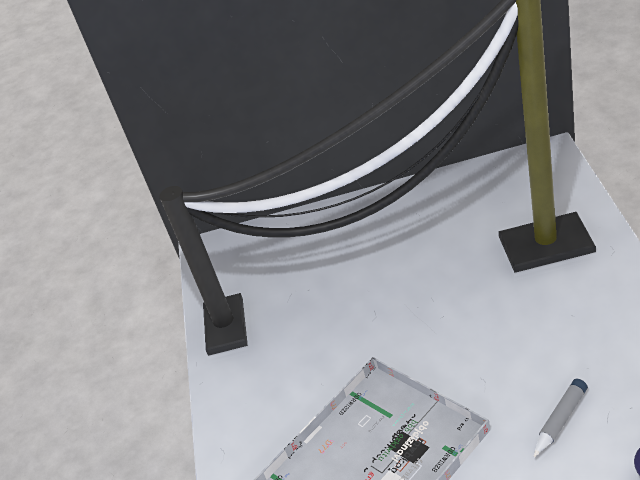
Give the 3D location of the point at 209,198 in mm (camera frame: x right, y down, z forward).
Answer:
(-137, -52, 1176)

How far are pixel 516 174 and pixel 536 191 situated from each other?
209 mm

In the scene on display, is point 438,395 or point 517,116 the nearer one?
point 438,395

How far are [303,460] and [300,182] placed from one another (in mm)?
486

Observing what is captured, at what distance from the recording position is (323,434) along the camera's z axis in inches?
45.50

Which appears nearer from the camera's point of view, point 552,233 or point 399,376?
point 399,376

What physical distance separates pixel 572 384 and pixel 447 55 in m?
0.412

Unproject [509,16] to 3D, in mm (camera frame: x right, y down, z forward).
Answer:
(215, -253, 1072)

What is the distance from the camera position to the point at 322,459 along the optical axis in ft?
3.704

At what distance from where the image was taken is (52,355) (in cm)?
265.6

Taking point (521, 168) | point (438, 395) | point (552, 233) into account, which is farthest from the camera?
point (521, 168)

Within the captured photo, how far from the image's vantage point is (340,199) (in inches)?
58.56

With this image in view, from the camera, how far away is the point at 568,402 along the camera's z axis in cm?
109.5

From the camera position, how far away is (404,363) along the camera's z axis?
1.215 m

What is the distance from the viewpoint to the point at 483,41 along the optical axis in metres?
1.360

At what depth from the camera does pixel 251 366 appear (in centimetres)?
126.8

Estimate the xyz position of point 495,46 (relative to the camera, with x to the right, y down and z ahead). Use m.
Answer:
(0.203, -0.223, 1.093)

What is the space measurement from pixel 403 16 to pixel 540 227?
0.347 meters

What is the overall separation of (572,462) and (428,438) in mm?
166

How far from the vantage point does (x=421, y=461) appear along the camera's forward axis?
1.097 meters

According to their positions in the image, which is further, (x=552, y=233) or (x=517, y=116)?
(x=517, y=116)

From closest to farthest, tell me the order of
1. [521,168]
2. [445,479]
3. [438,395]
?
1. [445,479]
2. [438,395]
3. [521,168]

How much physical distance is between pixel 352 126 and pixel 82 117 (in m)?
2.641
